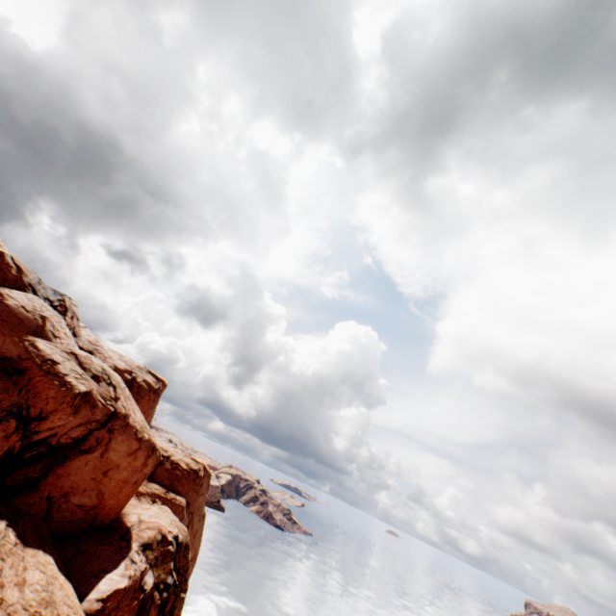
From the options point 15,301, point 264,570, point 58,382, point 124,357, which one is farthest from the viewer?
point 264,570

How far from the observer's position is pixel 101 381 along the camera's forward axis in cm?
2841

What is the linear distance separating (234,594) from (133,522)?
1816 inches

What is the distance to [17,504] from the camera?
23.0m

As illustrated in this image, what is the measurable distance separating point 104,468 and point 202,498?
2990cm

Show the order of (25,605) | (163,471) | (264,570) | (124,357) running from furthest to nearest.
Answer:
(264,570), (163,471), (124,357), (25,605)

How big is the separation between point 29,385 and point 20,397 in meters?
0.96

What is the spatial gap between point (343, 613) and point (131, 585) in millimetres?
75829

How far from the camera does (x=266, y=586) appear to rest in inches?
2717

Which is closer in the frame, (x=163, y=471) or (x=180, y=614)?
(x=180, y=614)

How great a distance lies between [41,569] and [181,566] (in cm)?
1646

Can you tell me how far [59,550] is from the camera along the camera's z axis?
76.7 ft

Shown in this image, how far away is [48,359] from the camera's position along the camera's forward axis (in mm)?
24391

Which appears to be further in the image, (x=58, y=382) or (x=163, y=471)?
(x=163, y=471)

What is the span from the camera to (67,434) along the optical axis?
2425cm

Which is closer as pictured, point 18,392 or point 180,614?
point 18,392

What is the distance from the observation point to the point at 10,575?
1578cm

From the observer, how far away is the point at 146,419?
126 ft

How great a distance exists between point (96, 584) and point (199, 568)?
5484 centimetres

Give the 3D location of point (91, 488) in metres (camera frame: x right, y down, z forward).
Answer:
(-18.56, 15.50, 26.45)

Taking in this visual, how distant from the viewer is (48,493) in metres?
24.2

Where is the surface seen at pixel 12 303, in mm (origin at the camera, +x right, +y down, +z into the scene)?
(-23843, -349, 24812)

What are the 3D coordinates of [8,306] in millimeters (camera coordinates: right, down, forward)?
(-23804, -115, 24453)
